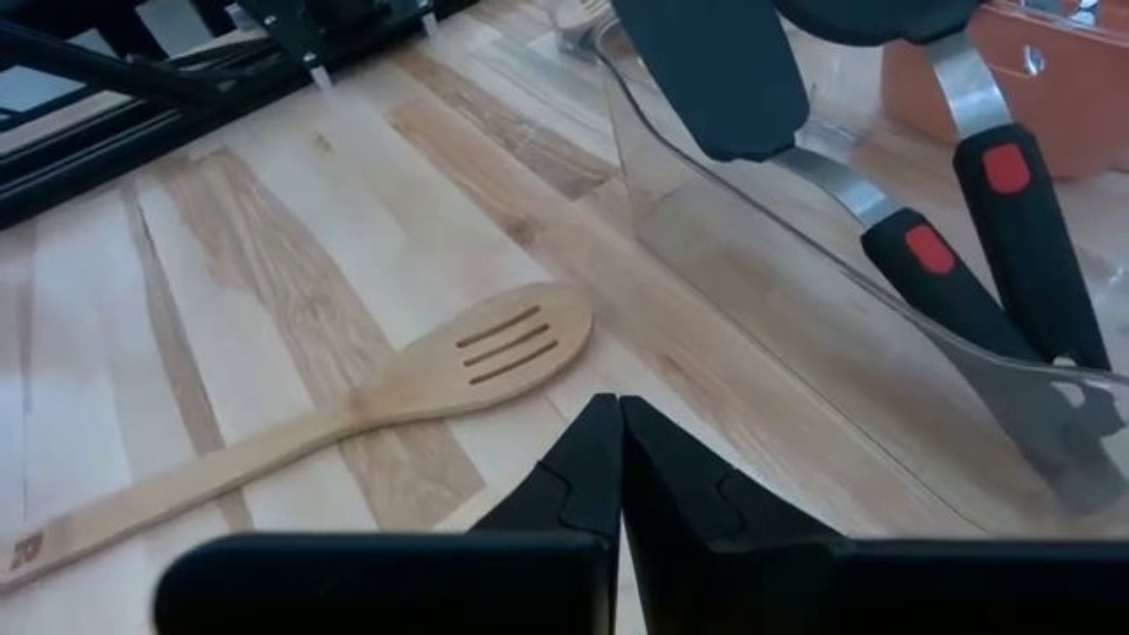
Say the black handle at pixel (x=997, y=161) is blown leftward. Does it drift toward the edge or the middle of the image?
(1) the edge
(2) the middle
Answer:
2
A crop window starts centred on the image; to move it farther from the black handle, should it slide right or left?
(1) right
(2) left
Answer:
2
